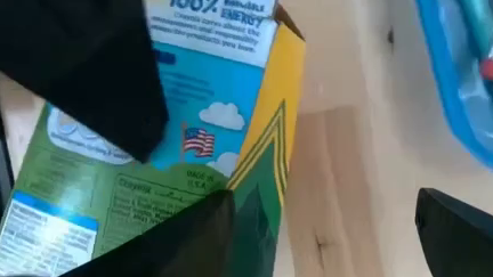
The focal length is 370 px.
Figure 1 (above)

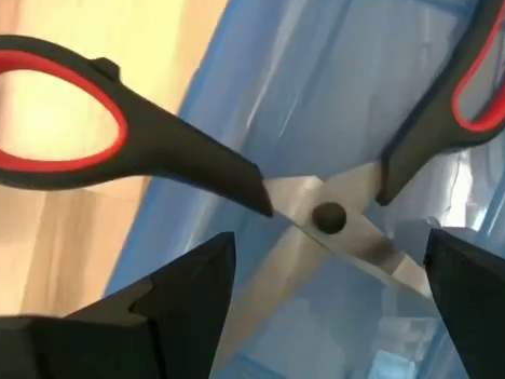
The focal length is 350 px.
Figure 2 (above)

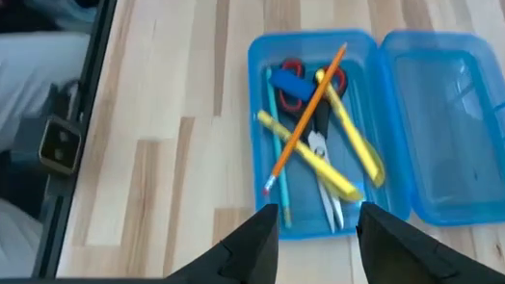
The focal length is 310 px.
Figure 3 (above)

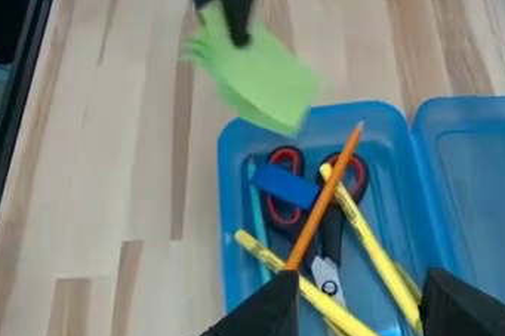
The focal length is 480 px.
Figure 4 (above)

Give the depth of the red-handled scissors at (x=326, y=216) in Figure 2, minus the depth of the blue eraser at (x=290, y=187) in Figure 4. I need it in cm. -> -24.5 centimetres
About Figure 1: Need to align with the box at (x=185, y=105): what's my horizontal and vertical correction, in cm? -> 3.8 centimetres left and 3.1 centimetres up
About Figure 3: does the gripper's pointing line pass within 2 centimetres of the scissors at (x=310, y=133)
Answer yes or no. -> no
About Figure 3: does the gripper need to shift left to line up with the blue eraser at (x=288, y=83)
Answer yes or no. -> yes
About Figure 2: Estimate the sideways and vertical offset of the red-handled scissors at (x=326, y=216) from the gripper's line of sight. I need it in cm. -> 0.2 centimetres left and 1.0 centimetres up
